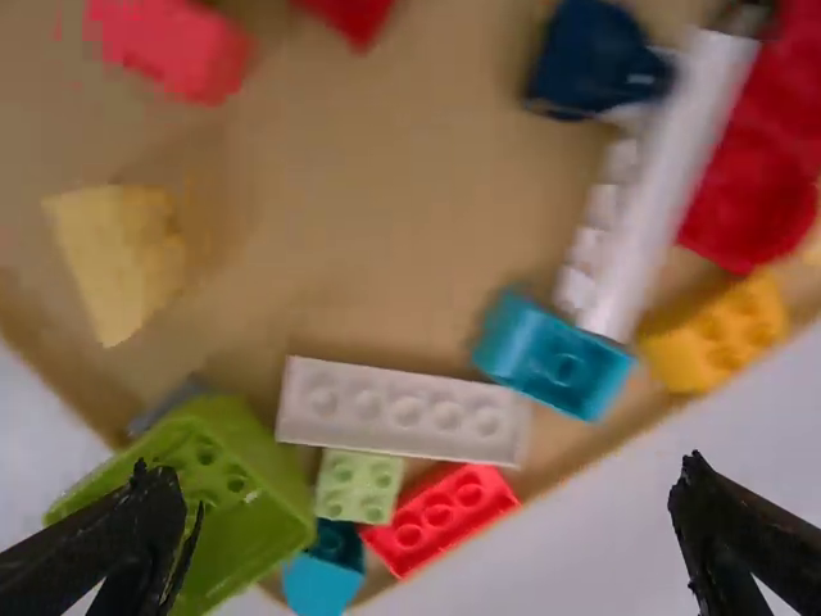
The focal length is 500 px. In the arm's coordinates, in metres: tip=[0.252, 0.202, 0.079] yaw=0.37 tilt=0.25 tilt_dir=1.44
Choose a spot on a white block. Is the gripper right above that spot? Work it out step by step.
White block: pixel (400, 411)
Going straight down, the gripper lands at: (389, 334)
Gap right in the image ≈ 0.003 m
Gap up in the image ≈ -0.028 m
Image right, in the arm's axes = (cos(yaw), sin(yaw)) = (cos(0.37), sin(0.37)) = (0.932, 0.362)
Image up, in the arm's axes = (-sin(yaw), cos(yaw)) = (-0.362, 0.932)
Move = gap right × image right + gap up × image up = 0.003 × (0.932, 0.362) + (-0.028) × (-0.362, 0.932) = (0.013, -0.025) m
New position = tip + move = (0.252, 0.202) + (0.013, -0.025) = (0.265, 0.177) m
Distance to move = √(0.013² + (-0.025)²) = 0.028 m
Lined up (within 0.02 m)? 0.028 ≥ 0.02, so no
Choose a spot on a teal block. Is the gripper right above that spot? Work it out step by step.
Teal block: pixel (552, 353)
Going straight down, the gripper lands at: (389, 334)
Gap right in the image ≈ 0.061 m
Gap up in the image ≈ -0.005 m
Image right, in the arm's axes = (cos(yaw), sin(yaw)) = (cos(0.37), sin(0.37)) = (0.932, 0.362)
Image up, in the arm's axes = (-sin(yaw), cos(yaw)) = (-0.362, 0.932)
Move = gap right × image right + gap up × image up = 0.061 × (0.932, 0.362) + (-0.005) × (-0.362, 0.932) = (0.059, 0.017) m
New position = tip + move = (0.252, 0.202) + (0.059, 0.017) = (0.311, 0.219) m
Distance to move = √(0.059² + 0.017²) = 0.061 m
Lined up (within 0.02 m)? 0.061 ≥ 0.02, so no
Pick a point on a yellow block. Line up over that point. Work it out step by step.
Yellow block: pixel (119, 257)
Going straight down, the gripper lands at: (389, 334)
Gap right in the image ≈ -0.082 m
Gap up in the image ≈ 0.037 m
Image right, in the arm's axes = (cos(yaw), sin(yaw)) = (cos(0.37), sin(0.37)) = (0.932, 0.362)
Image up, in the arm's axes = (-sin(yaw), cos(yaw)) = (-0.362, 0.932)
Move = gap right × image right + gap up × image up = -0.082 × (0.932, 0.362) + 0.037 × (-0.362, 0.932) = (-0.090, 0.005) m
New position = tip + move = (0.252, 0.202) + (-0.090, 0.005) = (0.162, 0.207) m
Distance to move = √((-0.090)² + 0.005²) = 0.090 m
Lined up to begin with (within 0.02 m)? 0.090 ≥ 0.02, so no
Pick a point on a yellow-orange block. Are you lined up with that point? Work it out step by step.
Yellow-orange block: pixel (719, 336)
Going straight down, the gripper lands at: (389, 334)
Gap right in the image ≈ 0.129 m
Gap up in the image ≈ -0.001 m
Image right, in the arm's axes = (cos(yaw), sin(yaw)) = (cos(0.37), sin(0.37)) = (0.932, 0.362)
Image up, in the arm's axes = (-sin(yaw), cos(yaw)) = (-0.362, 0.932)
Move = gap right × image right + gap up × image up = 0.129 × (0.932, 0.362) + (-0.001) × (-0.362, 0.932) = (0.121, 0.046) m
New position = tip + move = (0.252, 0.202) + (0.121, 0.046) = (0.373, 0.248) m
Distance to move = √(0.121² + 0.046²) = 0.129 m
Lined up (within 0.02 m)? 0.129 ≥ 0.02, so no
